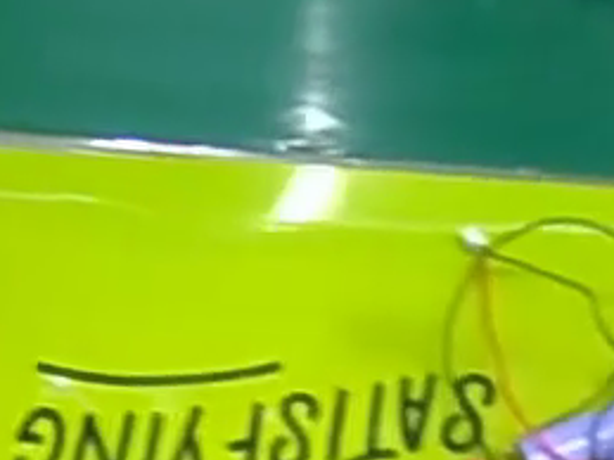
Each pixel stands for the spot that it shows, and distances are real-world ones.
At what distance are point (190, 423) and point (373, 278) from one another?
0.235 ft

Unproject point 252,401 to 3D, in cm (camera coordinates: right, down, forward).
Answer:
(-1.5, 4.8, 38.8)

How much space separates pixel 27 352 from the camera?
39.7 centimetres

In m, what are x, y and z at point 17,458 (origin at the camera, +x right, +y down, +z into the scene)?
(-0.079, 0.062, 0.379)

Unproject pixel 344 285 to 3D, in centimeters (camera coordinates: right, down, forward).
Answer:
(1.1, 1.6, 41.4)

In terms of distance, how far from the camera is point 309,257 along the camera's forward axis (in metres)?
0.421

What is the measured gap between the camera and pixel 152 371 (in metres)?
0.396

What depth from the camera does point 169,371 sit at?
39.6cm

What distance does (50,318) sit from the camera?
40.3 cm

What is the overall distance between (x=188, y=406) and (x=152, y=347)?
2.3cm

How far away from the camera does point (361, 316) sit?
0.406 meters

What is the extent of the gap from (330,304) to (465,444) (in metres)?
0.059

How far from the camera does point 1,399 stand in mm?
389

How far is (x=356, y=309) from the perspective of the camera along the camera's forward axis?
408 millimetres

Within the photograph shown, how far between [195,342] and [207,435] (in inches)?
1.20

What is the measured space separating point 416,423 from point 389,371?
0.018 metres

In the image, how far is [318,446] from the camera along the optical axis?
0.381 metres

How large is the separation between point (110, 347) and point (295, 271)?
0.196ft
